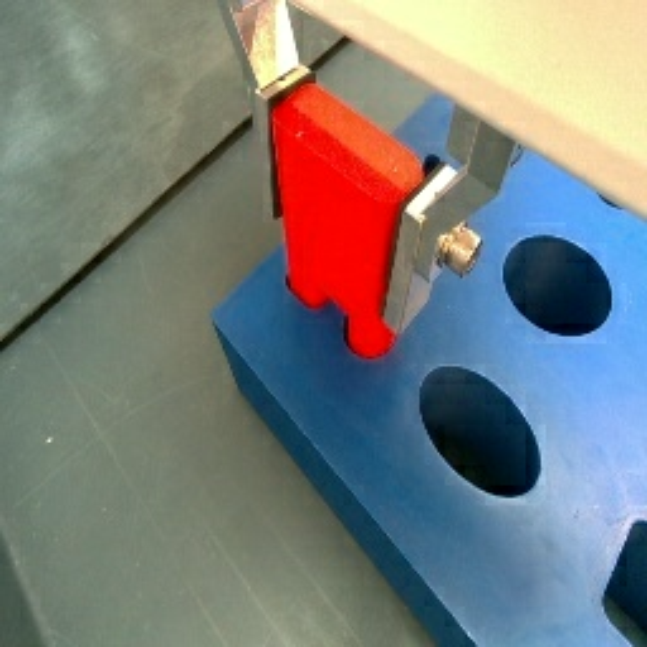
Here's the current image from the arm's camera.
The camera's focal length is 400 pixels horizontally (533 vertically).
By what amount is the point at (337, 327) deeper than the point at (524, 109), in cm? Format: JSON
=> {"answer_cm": 10.6}
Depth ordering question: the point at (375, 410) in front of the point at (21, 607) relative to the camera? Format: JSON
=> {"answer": true}
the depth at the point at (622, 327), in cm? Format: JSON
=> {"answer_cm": 15.3}
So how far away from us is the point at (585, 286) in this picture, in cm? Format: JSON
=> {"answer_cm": 17.9}
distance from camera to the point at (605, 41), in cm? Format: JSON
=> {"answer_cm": 5.5}
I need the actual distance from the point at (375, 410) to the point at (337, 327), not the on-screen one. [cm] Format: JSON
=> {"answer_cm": 3.3}
